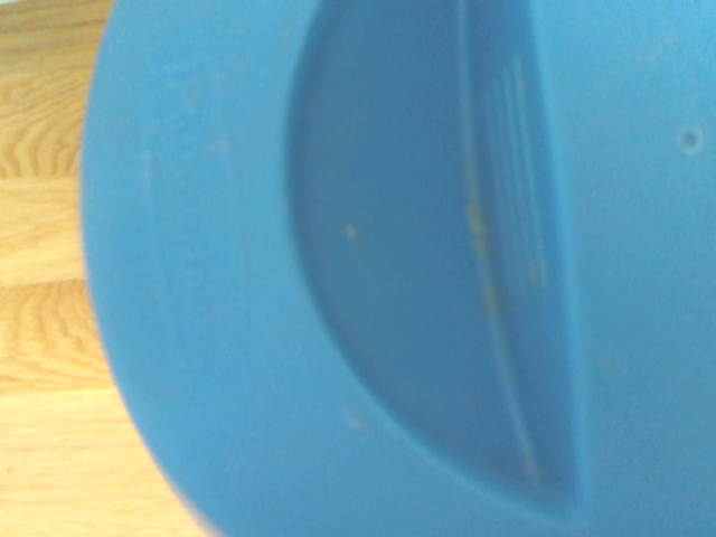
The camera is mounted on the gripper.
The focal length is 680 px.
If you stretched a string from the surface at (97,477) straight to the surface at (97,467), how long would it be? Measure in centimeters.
0.4 centimeters

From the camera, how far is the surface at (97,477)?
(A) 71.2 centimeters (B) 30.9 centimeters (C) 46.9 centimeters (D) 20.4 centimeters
B

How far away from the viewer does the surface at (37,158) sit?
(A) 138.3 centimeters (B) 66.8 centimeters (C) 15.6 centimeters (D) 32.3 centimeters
D

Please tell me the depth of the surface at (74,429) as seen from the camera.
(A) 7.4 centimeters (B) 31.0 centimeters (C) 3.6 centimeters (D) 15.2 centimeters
B

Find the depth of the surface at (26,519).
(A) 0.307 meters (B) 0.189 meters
A

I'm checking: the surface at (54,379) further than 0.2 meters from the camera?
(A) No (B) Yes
B

